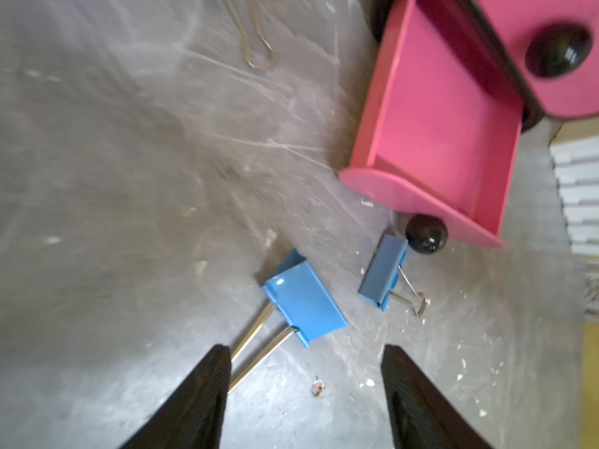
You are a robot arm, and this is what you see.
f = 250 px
[INFO] the point at (7, 280) depth (from camera): 4 in
[INFO] direct distance the point at (266, 327)–the point at (17, 372): 4 in
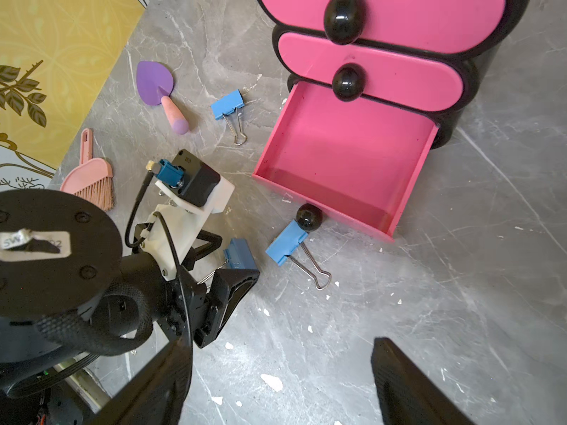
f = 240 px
[INFO] the point at (532, 170) depth (from camera): 10 in
[INFO] direct distance the point at (86, 345)–the point at (149, 123): 16 in
